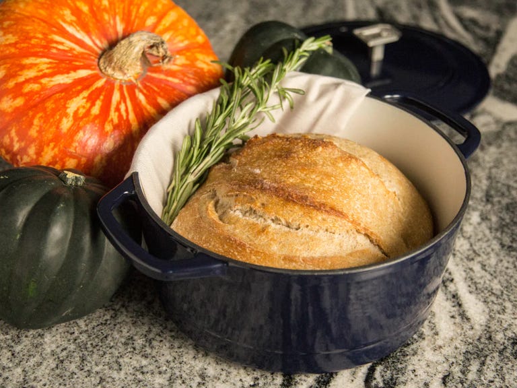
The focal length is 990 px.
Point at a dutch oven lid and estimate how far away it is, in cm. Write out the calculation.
Location: (410, 62)
Opposite edges: (305, 27), (487, 91)
Apparent span = sqrt((487 - 305)**2 + (91 - 27)**2) = 193 px
Physical span ~ 20.6 cm
Depth = focal length * physical span / apparent span = 990 * 20.6 / 193 = 105.7 cm
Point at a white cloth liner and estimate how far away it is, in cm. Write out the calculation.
Location: (301, 118)
Opposite edges: (132, 163), (366, 88)
Apparent span = sqrt((366 - 132)**2 + (163 - 88)**2) = 246 px
Physical span ~ 21.4 cm
Depth = focal length * physical span / apparent span = 990 * 21.4 / 246 = 86.1 cm
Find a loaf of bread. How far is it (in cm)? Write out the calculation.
Location: (306, 205)
Opposite edges: (187, 203), (429, 211)
Apparent span = sqrt((429 - 187)**2 + (211 - 203)**2) = 242 px
Physical span ~ 18.6 cm
Depth = focal length * physical span / apparent span = 990 * 18.6 / 242 = 76.1 cm
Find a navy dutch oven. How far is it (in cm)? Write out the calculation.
Location: (303, 296)
Opposite edges: (160, 291), (470, 183)
Apparent span = sqrt((470 - 160)**2 + (291 - 183)**2) = 328 px
Physical span ~ 24.0 cm
Depth = focal length * physical span / apparent span = 990 * 24.0 / 328 = 72.4 cm
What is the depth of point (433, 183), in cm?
82.8
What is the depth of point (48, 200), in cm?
75.7
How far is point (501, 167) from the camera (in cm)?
99.5
